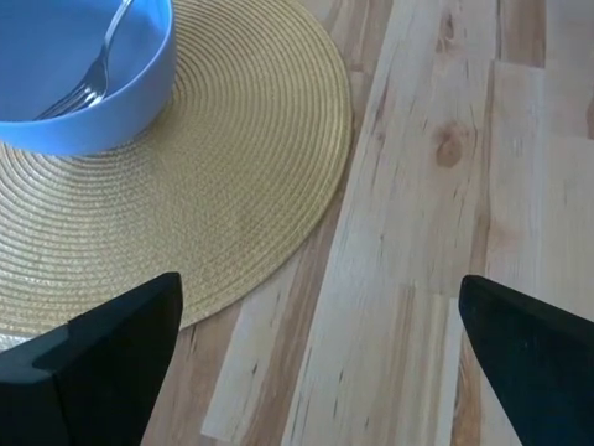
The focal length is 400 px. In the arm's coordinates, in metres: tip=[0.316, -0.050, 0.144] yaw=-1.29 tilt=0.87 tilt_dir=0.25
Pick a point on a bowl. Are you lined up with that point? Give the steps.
Bowl: pixel (10, 50)
Where the gripper would land if it went straight down: (304, 381)
Error right in the picture ≈ -0.206 m
Error up in the picture ≈ 0.210 m
Picture right, in the arm's axes = (cos(yaw), sin(yaw)) = (cos(-1.29), sin(-1.29)) = (0.277, -0.961)
Picture up, in the arm's axes = (-sin(yaw), cos(yaw)) = (0.961, 0.277)
Move = error right × picture right + error up × picture up = -0.206 × (0.277, -0.961) + 0.210 × (0.961, 0.277) = (0.145, 0.256) m
Target = tip + move = (0.316, -0.050) + (0.145, 0.256) = (0.461, 0.206) m
Distance to move = √(0.145² + 0.256²) = 0.294 m
Lined up (within 0.02 m)? 0.294 ≥ 0.02, so no
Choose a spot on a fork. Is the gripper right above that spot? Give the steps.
Fork: pixel (89, 91)
Where the gripper would land if it went straight down: (304, 381)
Error right in the picture ≈ -0.161 m
Error up in the picture ≈ 0.204 m
Picture right, in the arm's axes = (cos(yaw), sin(yaw)) = (cos(-1.29), sin(-1.29)) = (0.277, -0.961)
Picture up, in the arm's axes = (-sin(yaw), cos(yaw)) = (0.961, 0.277)
Move = error right × picture right + error up × picture up = -0.161 × (0.277, -0.961) + 0.204 × (0.961, 0.277) = (0.151, 0.211) m
Target = tip + move = (0.316, -0.050) + (0.151, 0.211) = (0.467, 0.161) m
Distance to move = √(0.151² + 0.211²) = 0.259 m
Lined up (within 0.02 m)? 0.259 ≥ 0.02, so no
